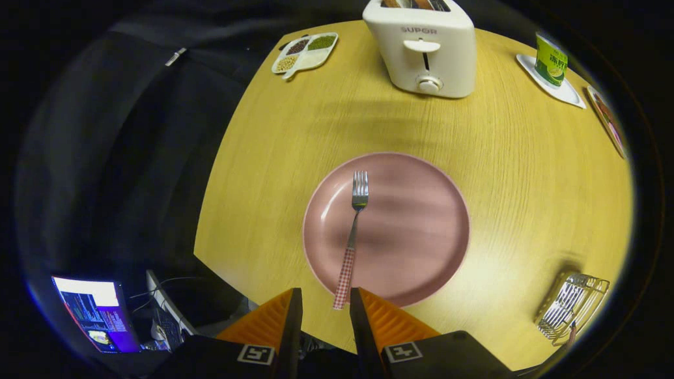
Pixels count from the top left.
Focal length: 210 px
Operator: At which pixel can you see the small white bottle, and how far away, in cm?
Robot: small white bottle not found
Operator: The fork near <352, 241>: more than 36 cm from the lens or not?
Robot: no
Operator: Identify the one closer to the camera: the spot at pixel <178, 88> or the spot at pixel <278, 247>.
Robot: the spot at pixel <278, 247>
